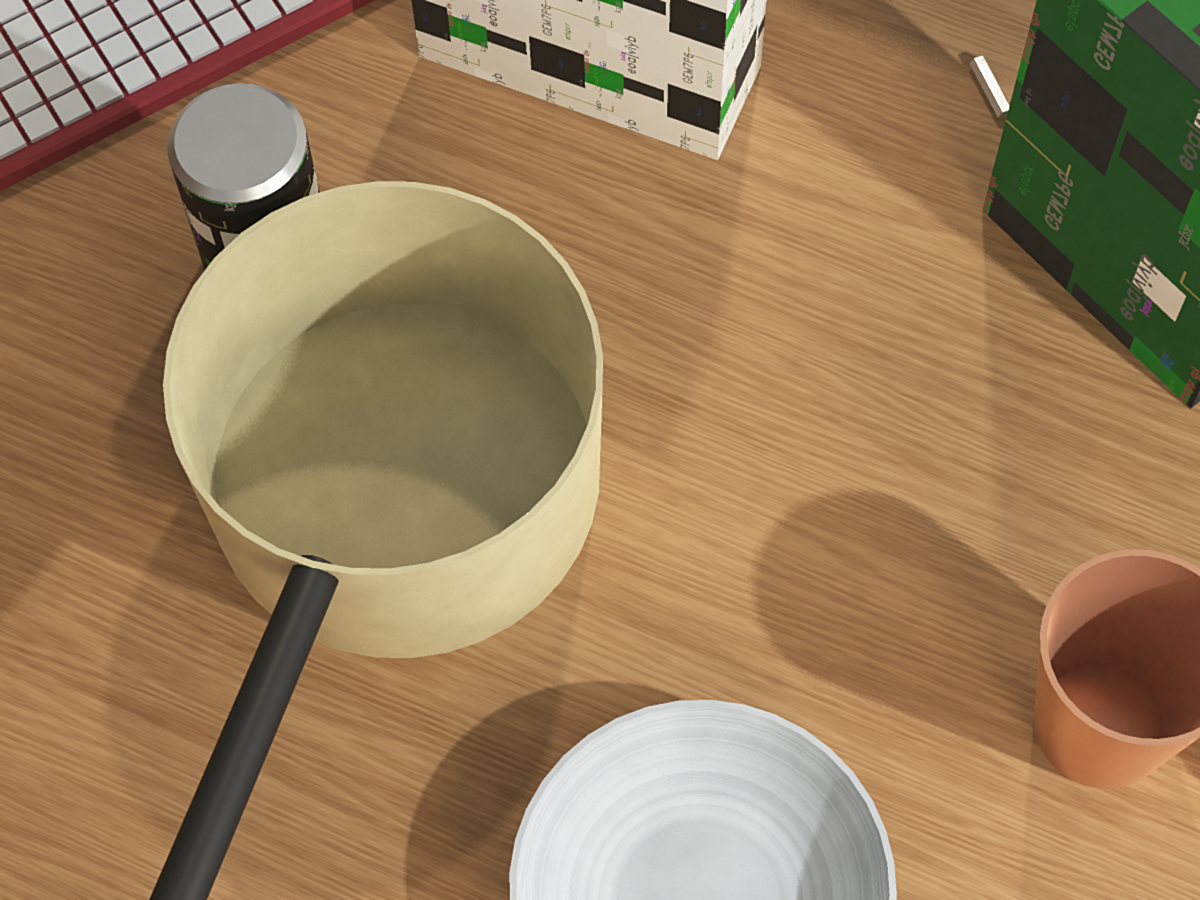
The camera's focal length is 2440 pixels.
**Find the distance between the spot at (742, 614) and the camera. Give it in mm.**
1178mm

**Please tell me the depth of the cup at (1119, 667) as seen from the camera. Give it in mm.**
1159mm

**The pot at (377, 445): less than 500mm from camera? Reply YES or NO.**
NO

